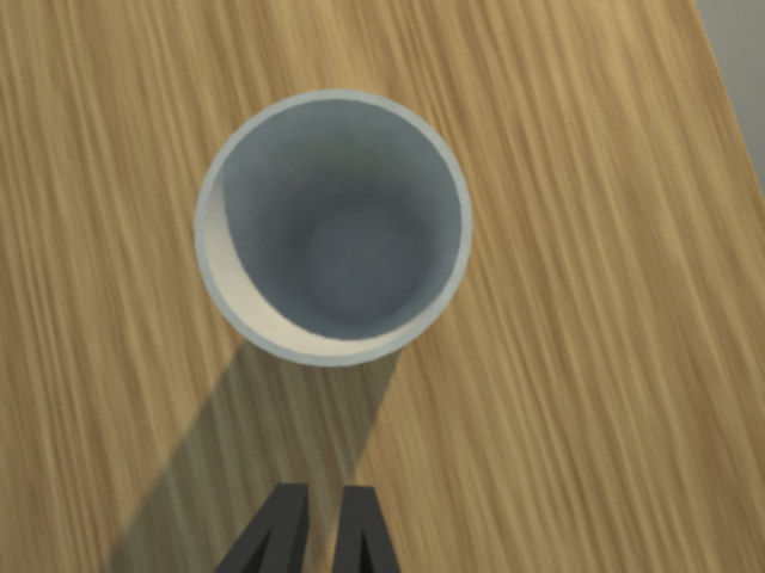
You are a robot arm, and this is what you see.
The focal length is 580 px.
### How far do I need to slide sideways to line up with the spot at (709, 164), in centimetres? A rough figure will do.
About 14 centimetres to the right.

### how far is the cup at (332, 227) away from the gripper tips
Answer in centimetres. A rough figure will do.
Close to 17 centimetres.

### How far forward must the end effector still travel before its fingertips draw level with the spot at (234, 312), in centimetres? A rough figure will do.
Something like 8 centimetres.

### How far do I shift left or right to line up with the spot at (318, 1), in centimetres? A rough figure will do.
Should be 3 centimetres to the left.

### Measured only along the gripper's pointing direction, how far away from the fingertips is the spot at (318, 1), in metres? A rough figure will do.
0.23 metres ahead.

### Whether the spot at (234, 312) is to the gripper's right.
No.

